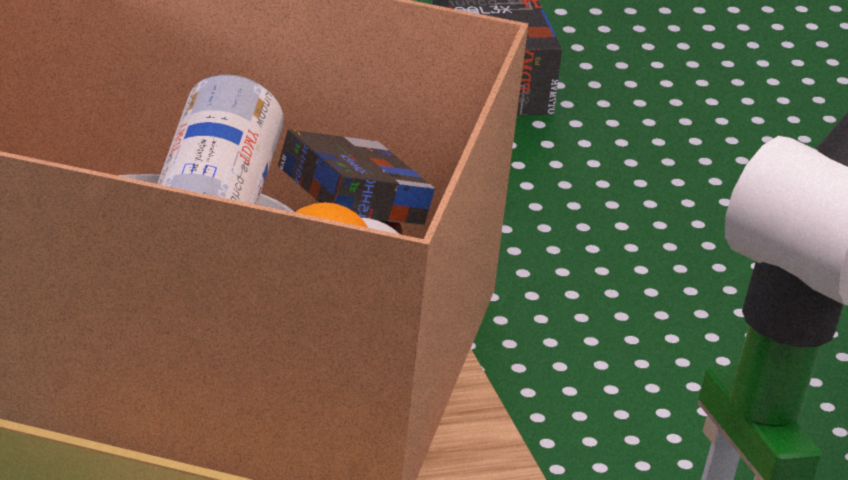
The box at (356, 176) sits 235 centimetres from the camera.
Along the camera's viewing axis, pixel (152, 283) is 222 centimetres out.
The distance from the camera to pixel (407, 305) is 218 centimetres.
